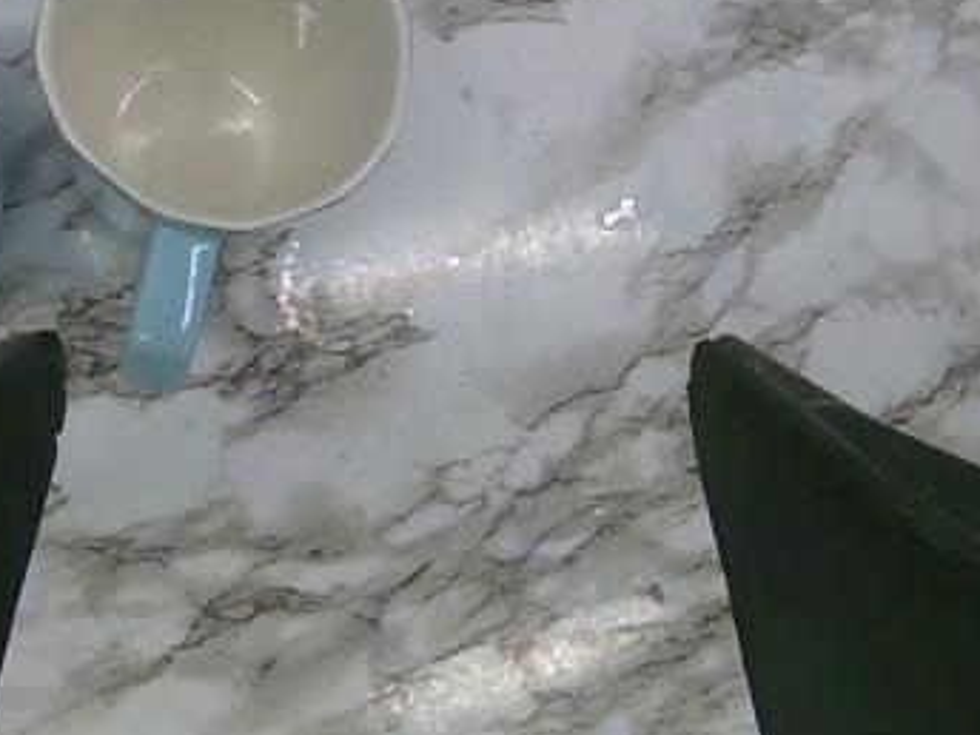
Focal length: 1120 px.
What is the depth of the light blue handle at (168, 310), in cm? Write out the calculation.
Real size ~ 3.7 cm
Edges: (152, 390), (186, 228)
Size in the image = sqrt((186 - 152)**2 + (390 - 228)**2) = 166 px
Depth = focal length * real size / size in the image = 1120 * 3.7 / 166 = 25.0 cm
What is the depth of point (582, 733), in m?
0.364
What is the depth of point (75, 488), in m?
0.330
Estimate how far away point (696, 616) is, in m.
0.381
